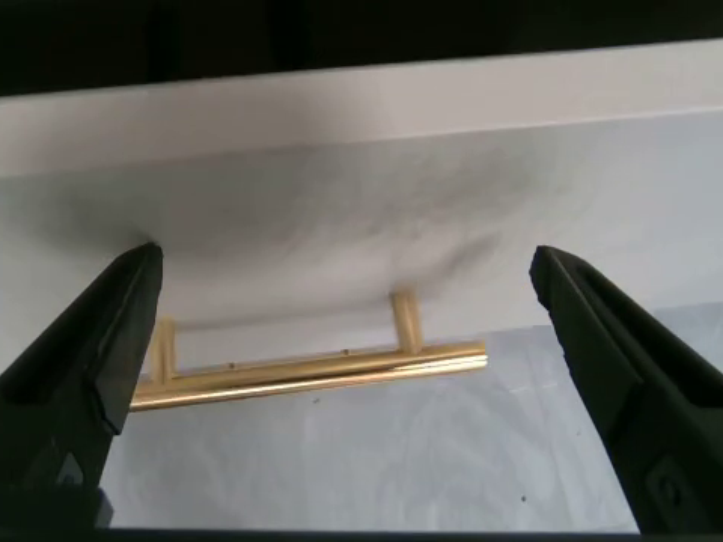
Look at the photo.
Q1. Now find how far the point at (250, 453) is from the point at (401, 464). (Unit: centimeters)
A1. Close to 13 cm.

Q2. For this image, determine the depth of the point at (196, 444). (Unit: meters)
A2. 0.41 m from the camera.

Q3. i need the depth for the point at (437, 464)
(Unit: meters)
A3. It's about 0.43 m away.

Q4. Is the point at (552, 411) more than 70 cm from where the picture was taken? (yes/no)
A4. No.

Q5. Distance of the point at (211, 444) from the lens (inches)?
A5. Approximately 16 in.

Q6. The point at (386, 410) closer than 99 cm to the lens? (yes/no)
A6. Yes.

